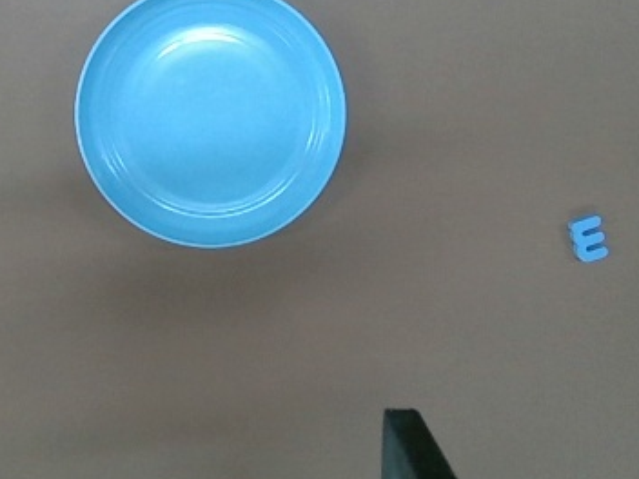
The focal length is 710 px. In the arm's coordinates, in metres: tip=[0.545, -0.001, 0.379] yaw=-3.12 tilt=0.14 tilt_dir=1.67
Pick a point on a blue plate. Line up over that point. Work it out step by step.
Blue plate: at (209, 104)
Where the gripper would land: (201, 128)
Offset right in the picture ≈ 0.006 m
Offset up in the picture ≈ 0.018 m
Picture right, in the arm's axes = (cos(yaw), sin(yaw)) = (cos(-3.12), sin(-3.12)) = (-1.000, -0.022)
Picture up, in the arm's axes = (-sin(yaw), cos(yaw)) = (0.022, -1.000)
Move = offset right * picture right + offset up * picture up = 0.006 * (-1.000, -0.022) + 0.018 * (0.022, -1.000) = (-0.006, -0.018) m
Target = tip + move = (0.545, -0.001) + (-0.006, -0.018) = (0.539, -0.019) m
Distance to move = sqrt((-0.006)^2 + (-0.018)^2) = 0.019 m
Lined up already (within 0.02 m)? 0.019 < 0.02, so yes
